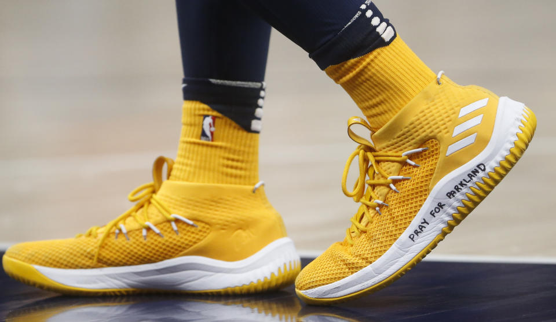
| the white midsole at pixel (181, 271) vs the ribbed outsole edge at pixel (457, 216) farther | The white midsole |
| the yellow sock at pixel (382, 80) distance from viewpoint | 33.7 inches |
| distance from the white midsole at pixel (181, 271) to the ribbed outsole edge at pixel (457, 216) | 12.9 inches |
